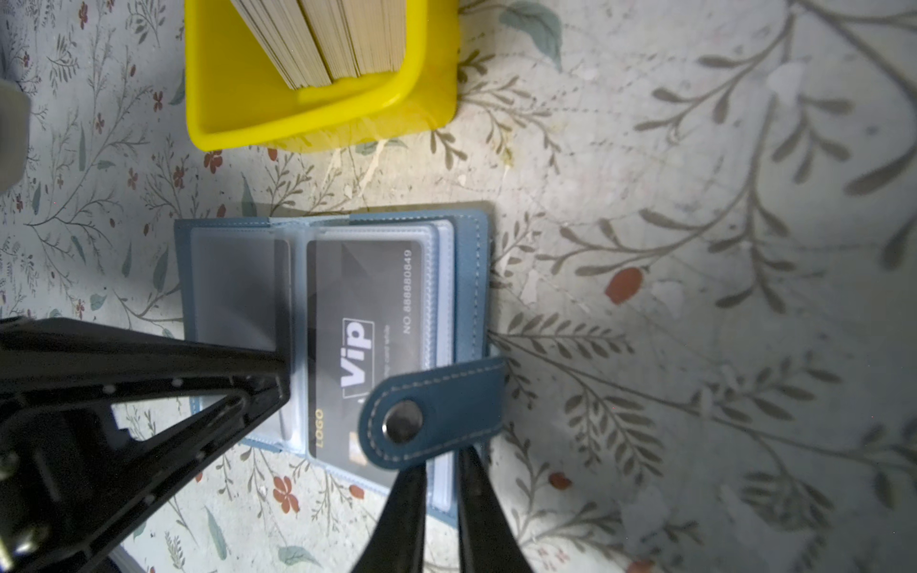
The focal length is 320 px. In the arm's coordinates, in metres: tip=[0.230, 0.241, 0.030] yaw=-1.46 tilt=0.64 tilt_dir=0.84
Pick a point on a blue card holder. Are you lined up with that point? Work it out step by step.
Blue card holder: pixel (460, 422)
Where the gripper would land if lowered straight down: (473, 434)
Gap right in the image ≈ 0.009 m (measured in the arm's xy plane; from this camera angle, the point appears left of the landing spot)
Gap up in the image ≈ 0.017 m
Image right, in the arm's axes = (cos(yaw), sin(yaw)) = (cos(-1.46), sin(-1.46)) = (0.111, -0.994)
Image up, in the arm's axes = (-sin(yaw), cos(yaw)) = (0.994, 0.111)
Move = gap right × image right + gap up × image up = 0.009 × (0.111, -0.994) + 0.017 × (0.994, 0.111) = (0.018, -0.007) m
Target = tip + move = (0.230, 0.241) + (0.018, -0.007) = (0.248, 0.234) m
Distance to move = √(0.018² + (-0.007)²) = 0.019 m
Lined up (within 0.02 m)? 0.019 < 0.02, so yes
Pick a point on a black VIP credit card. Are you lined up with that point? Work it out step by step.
Black VIP credit card: pixel (367, 277)
Where the gripper would land if lowered straight down: (473, 434)
Gap right in the image ≈ -0.031 m
Gap up in the image ≈ 0.052 m
Image right, in the arm's axes = (cos(yaw), sin(yaw)) = (cos(-1.46), sin(-1.46)) = (0.111, -0.994)
Image up, in the arm's axes = (-sin(yaw), cos(yaw)) = (0.994, 0.111)
Move = gap right × image right + gap up × image up = -0.031 × (0.111, -0.994) + 0.052 × (0.994, 0.111) = (0.048, 0.037) m
Target = tip + move = (0.230, 0.241) + (0.048, 0.037) = (0.278, 0.278) m
Distance to move = √(0.048² + 0.037²) = 0.061 m
Lined up (within 0.02 m)? 0.061 ≥ 0.02, so no
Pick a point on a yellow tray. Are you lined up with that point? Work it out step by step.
Yellow tray: pixel (243, 106)
Where the gripper would land if lowered straight down: (473, 434)
Gap right in the image ≈ -0.079 m
Gap up in the image ≈ 0.112 m
Image right, in the arm's axes = (cos(yaw), sin(yaw)) = (cos(-1.46), sin(-1.46)) = (0.111, -0.994)
Image up, in the arm's axes = (-sin(yaw), cos(yaw)) = (0.994, 0.111)
Move = gap right × image right + gap up × image up = -0.079 × (0.111, -0.994) + 0.112 × (0.994, 0.111) = (0.103, 0.091) m
Target = tip + move = (0.230, 0.241) + (0.103, 0.091) = (0.333, 0.332) m
Distance to move = √(0.103² + 0.091²) = 0.137 m
Lined up (within 0.02 m)? 0.137 ≥ 0.02, so no
